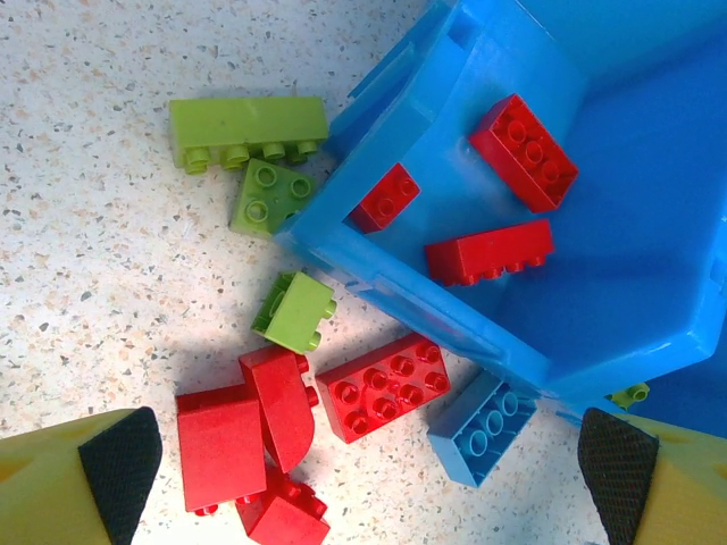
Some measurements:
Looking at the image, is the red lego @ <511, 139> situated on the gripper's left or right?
right
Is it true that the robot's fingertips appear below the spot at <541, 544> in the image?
no
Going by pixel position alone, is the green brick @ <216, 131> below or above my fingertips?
above
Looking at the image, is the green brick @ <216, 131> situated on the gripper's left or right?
left
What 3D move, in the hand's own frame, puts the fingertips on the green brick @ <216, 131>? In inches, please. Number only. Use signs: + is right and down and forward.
[-2.5, -1.7, 4.5]
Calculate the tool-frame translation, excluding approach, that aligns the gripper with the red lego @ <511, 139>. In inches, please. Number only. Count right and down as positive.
[3.1, -1.1]
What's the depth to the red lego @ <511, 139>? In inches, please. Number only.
9.7
